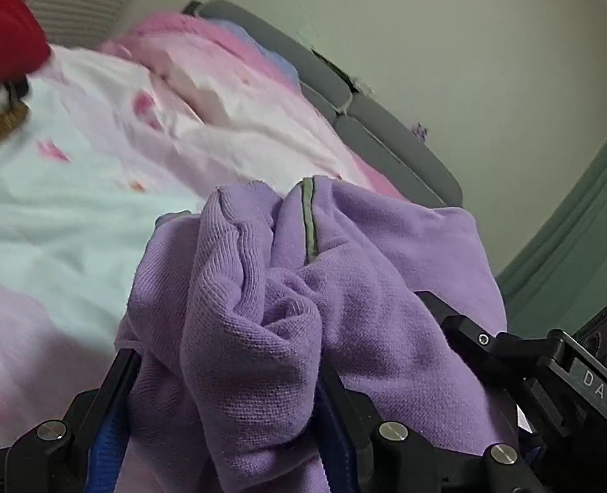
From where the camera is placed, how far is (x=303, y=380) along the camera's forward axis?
8.8cm

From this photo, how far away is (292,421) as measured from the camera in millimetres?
87

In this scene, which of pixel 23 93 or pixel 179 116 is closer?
pixel 23 93

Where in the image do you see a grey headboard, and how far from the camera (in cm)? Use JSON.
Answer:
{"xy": [360, 107], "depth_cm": 195.5}

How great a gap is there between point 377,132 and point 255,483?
79.43 inches

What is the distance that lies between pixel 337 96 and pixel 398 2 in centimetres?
75.0

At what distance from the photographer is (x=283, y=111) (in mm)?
736

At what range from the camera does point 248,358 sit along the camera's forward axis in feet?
0.28

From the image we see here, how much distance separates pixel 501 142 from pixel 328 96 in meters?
1.17

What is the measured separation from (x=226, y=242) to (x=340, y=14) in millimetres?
2251

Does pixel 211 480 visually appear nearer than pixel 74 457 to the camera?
No

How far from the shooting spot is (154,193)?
430mm

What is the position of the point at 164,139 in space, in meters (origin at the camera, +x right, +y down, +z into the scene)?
(-0.200, -0.160, 0.535)

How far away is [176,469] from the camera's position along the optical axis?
9.3cm

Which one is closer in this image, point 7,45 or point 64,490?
point 64,490

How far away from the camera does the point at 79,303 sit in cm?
27.9

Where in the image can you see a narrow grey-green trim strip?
[309, 221]

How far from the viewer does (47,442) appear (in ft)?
0.19

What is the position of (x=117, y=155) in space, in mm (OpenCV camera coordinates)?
(-246, -126, 472)
